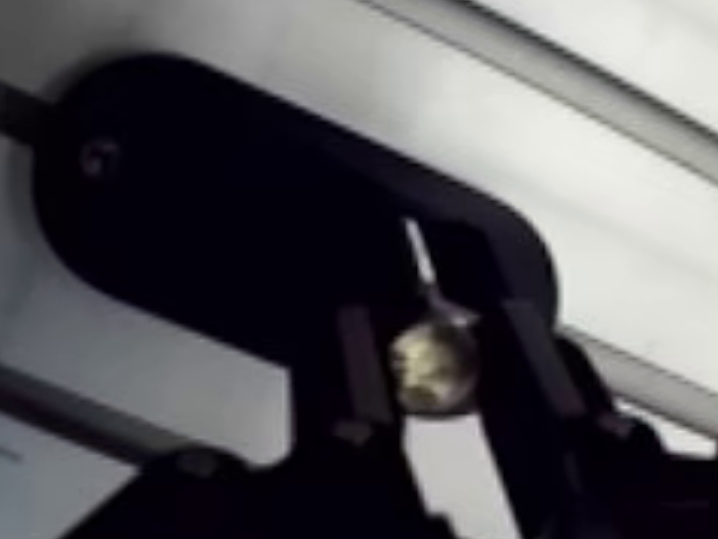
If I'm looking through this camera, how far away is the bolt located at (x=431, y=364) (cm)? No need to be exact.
Around 18 cm

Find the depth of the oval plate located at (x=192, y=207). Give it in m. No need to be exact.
Around 0.20 m

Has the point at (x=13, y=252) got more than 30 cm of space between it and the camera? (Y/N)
N

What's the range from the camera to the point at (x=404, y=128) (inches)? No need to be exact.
Around 9 in

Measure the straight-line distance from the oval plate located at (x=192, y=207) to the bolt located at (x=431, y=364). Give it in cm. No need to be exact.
Around 5 cm

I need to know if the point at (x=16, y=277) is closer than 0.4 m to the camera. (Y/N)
Y

